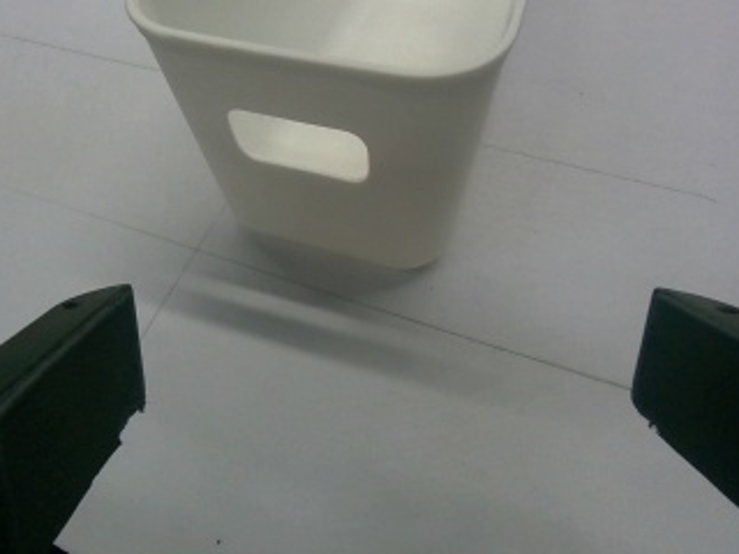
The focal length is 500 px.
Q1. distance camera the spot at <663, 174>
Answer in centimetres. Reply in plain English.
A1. Relative to the camera, the spot at <663, 174> sits at a depth of 22.0 cm.

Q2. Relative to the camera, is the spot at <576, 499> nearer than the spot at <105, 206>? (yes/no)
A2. yes

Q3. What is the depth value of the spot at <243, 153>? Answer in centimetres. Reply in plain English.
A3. The estimated depth of the spot at <243, 153> from the camera is 15.0 cm.

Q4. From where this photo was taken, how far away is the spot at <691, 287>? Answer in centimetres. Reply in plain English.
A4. In this image, the depth of the spot at <691, 287> is roughly 19.3 cm.

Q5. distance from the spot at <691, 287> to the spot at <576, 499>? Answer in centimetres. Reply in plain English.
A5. Measured in 3D, the distance from the spot at <691, 287> to the spot at <576, 499> is 9.3 cm.

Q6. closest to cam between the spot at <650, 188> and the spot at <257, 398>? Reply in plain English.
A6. Of the spot at <650, 188> and the spot at <257, 398>, the shallower in depth is the spot at <257, 398>.

